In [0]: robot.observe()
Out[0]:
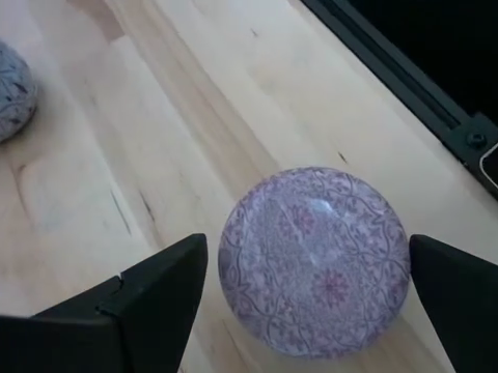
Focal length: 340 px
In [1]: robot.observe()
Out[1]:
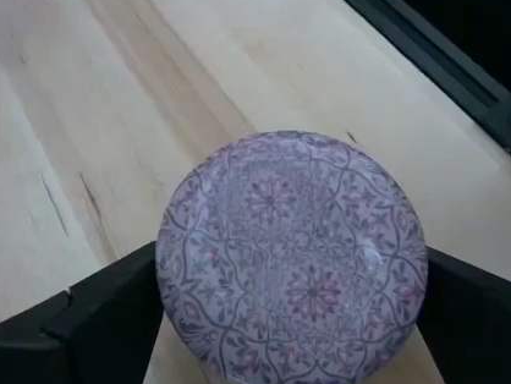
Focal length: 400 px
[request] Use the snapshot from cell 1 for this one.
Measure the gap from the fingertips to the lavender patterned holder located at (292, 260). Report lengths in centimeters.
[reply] 2.8cm
